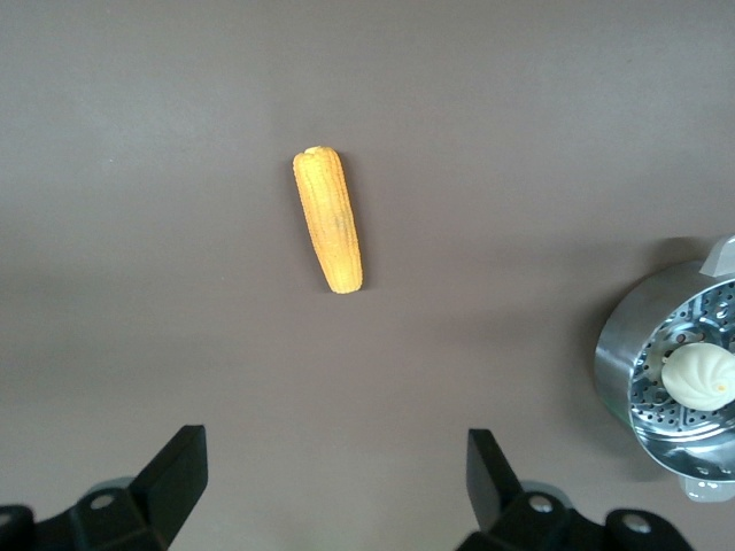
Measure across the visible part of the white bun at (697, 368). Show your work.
True size ≈ 7.6 cm
Endpoints: (697, 343), (697, 410)
Size in pixels = 410 − 343 = 67 px
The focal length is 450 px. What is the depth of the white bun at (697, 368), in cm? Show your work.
Distance from the camera = focal length × true size / size in pixels = 450 × 7.6 / 67 = 51.0 cm
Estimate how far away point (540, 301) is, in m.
0.52
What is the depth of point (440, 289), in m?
0.52
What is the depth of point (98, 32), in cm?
44.9
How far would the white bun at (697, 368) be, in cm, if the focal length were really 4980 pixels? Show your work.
Distance from the camera = focal length × true size / size in pixels = 4980 × 7.6 / 67 = 564.9 cm
